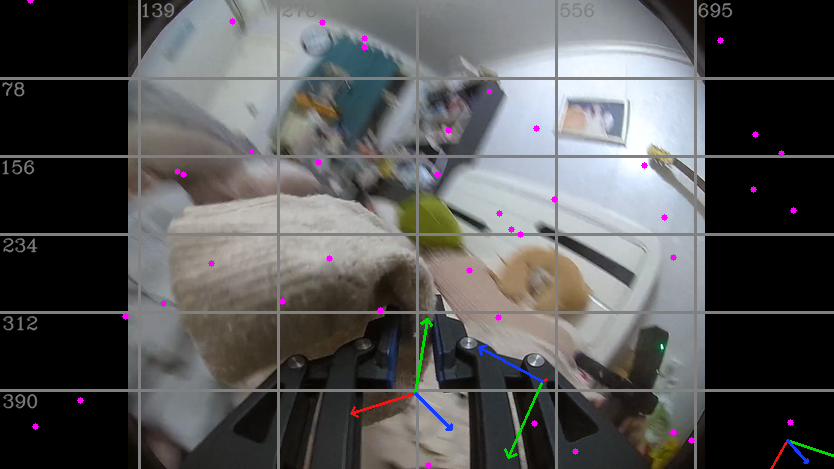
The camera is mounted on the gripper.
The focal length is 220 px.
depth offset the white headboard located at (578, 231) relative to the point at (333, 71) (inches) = -51.6
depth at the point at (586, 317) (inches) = 25.1
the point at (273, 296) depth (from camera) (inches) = 2.8
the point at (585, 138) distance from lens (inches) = 36.5
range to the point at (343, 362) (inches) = 2.5
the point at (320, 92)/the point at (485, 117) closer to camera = point at (485, 117)
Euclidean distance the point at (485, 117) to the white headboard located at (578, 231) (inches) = 54.3
